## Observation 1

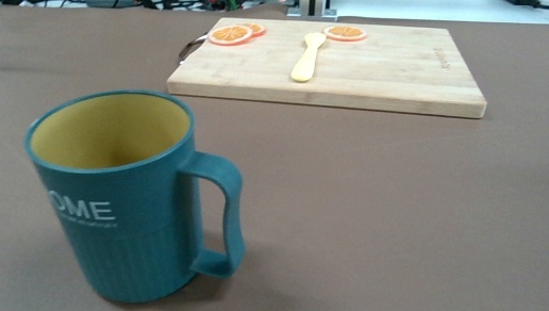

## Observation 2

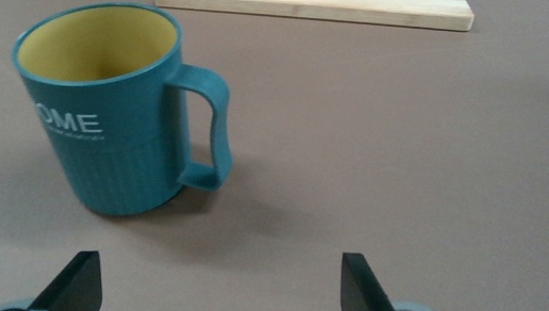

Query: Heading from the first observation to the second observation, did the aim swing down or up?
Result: Down
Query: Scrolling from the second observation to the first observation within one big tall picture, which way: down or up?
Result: Up
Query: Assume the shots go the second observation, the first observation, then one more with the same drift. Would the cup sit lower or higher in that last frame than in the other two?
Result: Lower
